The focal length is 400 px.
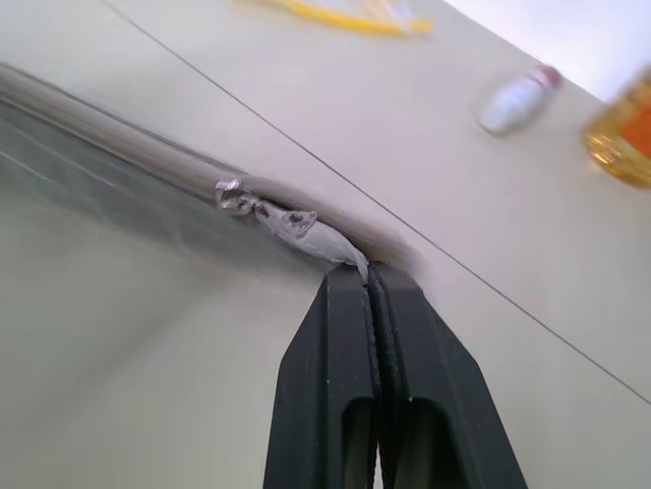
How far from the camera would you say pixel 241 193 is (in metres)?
0.094

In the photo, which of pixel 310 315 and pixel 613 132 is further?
pixel 613 132

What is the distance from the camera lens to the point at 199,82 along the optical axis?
326mm

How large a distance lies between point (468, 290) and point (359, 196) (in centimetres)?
10.2

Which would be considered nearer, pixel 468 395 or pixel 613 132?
pixel 468 395

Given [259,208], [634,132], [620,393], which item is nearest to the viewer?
[259,208]

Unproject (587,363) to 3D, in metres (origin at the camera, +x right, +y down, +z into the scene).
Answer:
(0.179, 0.080, 0.266)

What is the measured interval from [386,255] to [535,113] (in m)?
0.431

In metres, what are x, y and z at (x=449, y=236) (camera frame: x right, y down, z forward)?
(0.096, -0.005, 0.299)

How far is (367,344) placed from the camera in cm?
6.4

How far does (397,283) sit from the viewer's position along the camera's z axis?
7.7cm

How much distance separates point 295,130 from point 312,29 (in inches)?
6.56

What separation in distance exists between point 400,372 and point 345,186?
0.808ft

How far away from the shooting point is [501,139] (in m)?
0.391

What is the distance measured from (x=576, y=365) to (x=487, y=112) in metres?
0.258

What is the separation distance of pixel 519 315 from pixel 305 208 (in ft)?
0.774

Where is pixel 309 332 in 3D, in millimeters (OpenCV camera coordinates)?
(-2, 15, 67)

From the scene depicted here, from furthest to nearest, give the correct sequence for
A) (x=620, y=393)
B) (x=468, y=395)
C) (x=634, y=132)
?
(x=634, y=132) > (x=620, y=393) > (x=468, y=395)

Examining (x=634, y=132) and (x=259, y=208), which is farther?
(x=634, y=132)

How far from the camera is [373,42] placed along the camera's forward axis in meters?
0.435

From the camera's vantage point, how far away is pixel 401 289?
0.075 m

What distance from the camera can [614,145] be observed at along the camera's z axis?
391 mm

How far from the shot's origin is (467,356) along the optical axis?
0.211 feet
